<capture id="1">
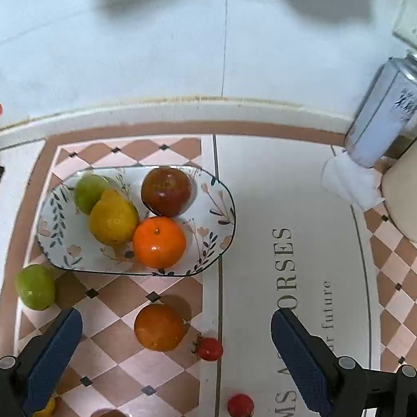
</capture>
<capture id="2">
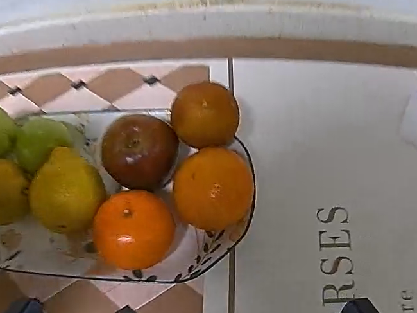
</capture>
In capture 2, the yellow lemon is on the left.
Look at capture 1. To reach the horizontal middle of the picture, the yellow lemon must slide right.
